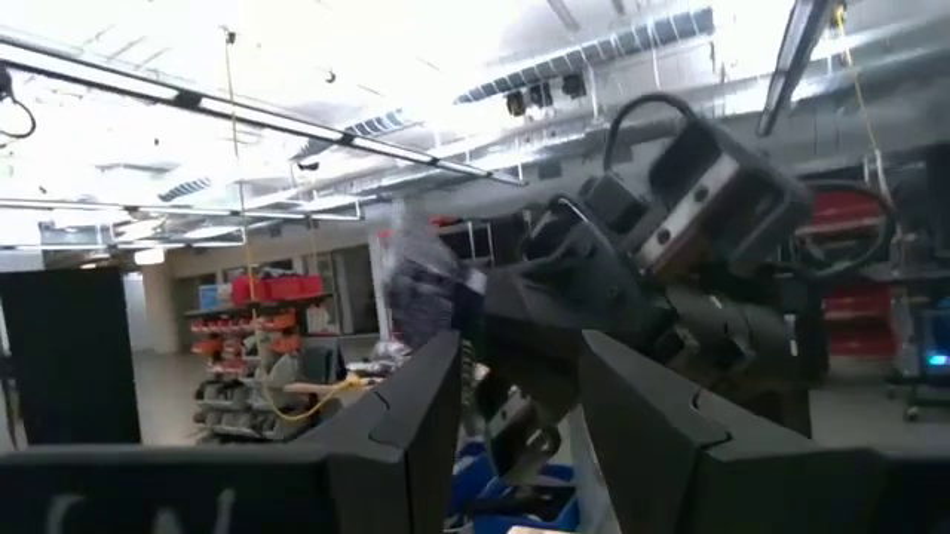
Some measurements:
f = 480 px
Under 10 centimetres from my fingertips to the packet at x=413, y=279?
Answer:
yes
